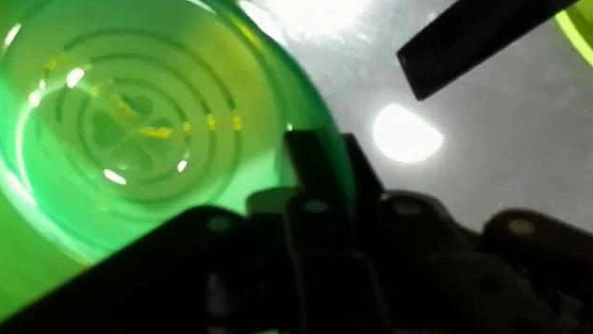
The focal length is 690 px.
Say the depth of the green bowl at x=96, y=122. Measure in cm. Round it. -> 19 cm
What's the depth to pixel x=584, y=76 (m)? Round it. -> 0.32 m
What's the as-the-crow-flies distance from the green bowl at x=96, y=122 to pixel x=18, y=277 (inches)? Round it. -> 2 in
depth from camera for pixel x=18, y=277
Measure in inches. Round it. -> 8 in
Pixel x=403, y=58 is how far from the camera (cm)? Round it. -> 20 cm
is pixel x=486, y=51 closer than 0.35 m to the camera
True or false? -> True
